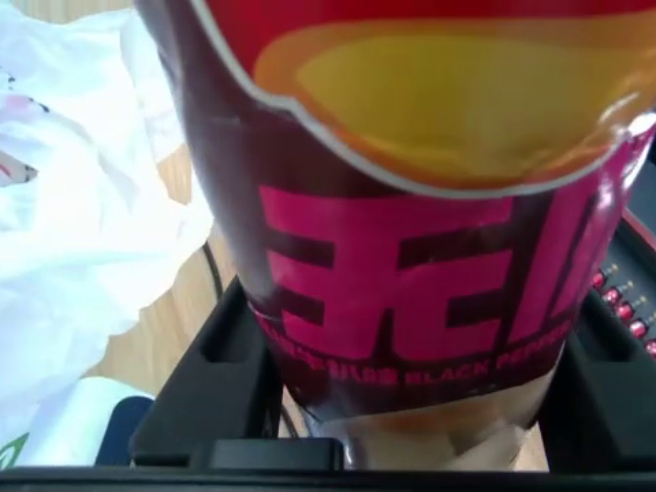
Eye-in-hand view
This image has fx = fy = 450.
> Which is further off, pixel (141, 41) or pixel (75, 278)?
Pixel (141, 41)
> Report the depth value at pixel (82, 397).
16.2 centimeters
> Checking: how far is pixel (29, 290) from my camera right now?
15.6 centimeters
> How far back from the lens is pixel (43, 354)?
16.3 centimeters
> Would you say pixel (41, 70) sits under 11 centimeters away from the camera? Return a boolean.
False
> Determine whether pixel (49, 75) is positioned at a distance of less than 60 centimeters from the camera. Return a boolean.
True
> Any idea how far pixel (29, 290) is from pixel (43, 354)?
2.4 centimeters
